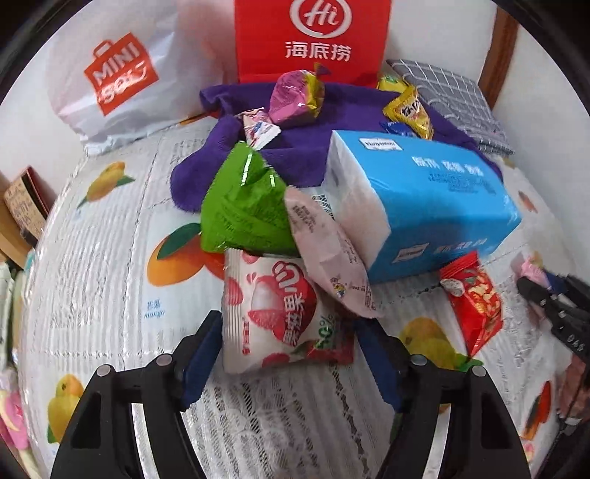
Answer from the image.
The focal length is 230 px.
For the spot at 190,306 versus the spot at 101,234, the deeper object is the spot at 101,234.
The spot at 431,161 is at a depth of five inches.
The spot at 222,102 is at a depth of eight inches.
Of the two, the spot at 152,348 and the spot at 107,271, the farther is the spot at 107,271.
